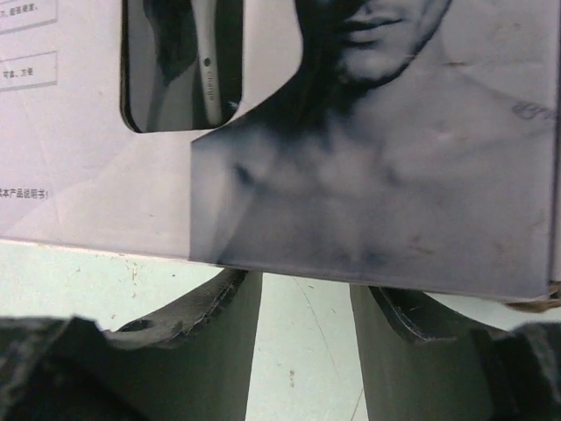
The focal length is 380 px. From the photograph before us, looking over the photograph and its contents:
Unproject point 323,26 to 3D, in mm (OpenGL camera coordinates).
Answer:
(11, 47, -95)

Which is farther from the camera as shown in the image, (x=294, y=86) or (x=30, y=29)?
(x=30, y=29)

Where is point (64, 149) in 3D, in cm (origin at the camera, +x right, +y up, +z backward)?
(-7.3, 2.1, -13.3)

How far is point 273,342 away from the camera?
16.8 centimetres

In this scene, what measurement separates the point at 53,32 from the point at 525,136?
0.151 m

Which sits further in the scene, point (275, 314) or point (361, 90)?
point (275, 314)

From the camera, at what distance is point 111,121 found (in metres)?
0.125

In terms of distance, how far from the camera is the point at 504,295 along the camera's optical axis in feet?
0.257

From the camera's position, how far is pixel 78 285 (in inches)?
8.79

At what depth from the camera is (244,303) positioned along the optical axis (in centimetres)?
10.7

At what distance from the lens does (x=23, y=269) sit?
0.810ft

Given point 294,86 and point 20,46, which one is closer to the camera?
point 294,86

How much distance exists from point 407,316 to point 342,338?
0.080 meters

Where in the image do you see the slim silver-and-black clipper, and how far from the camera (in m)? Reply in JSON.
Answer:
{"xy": [203, 61], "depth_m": 0.111}

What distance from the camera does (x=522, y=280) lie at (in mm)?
77

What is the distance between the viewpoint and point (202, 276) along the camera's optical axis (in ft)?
0.606

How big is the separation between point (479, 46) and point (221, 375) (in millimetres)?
91

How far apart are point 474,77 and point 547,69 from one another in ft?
0.047
